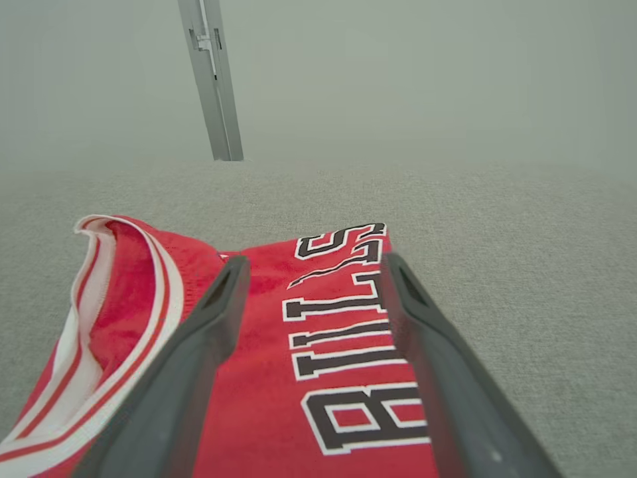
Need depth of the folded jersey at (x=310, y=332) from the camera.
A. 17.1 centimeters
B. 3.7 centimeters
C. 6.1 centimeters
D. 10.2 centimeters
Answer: A
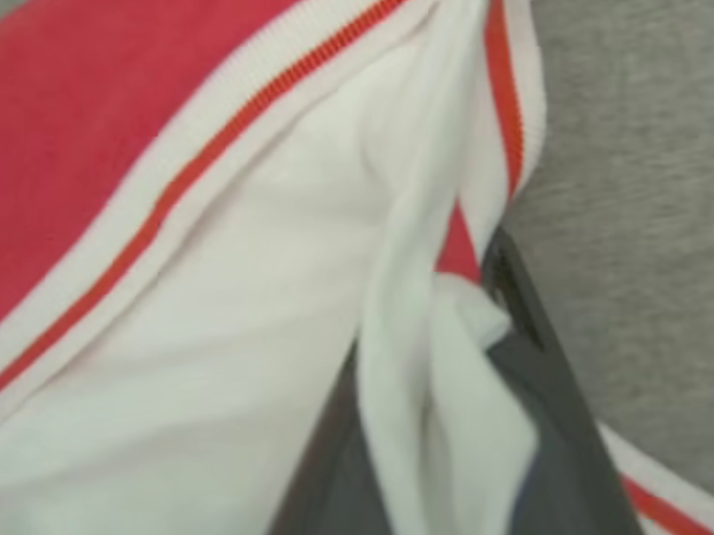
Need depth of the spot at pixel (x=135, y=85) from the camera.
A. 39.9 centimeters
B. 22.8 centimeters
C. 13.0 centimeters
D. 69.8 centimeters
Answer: C
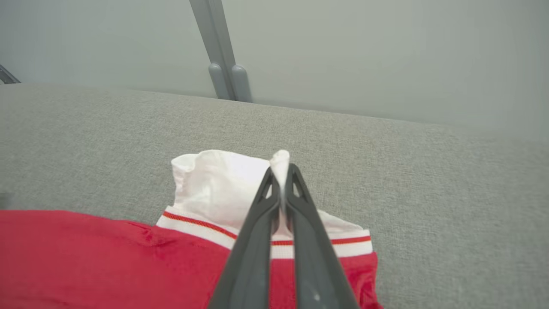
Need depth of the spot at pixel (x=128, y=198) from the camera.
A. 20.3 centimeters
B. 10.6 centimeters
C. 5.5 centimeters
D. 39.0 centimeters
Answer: A
